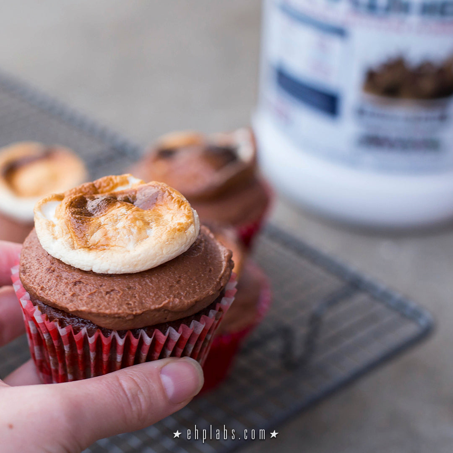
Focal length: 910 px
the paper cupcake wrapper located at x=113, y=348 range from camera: 11.1 in.
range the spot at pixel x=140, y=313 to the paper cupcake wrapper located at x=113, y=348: 0.9 in.
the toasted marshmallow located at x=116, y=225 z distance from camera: 10.6 in.
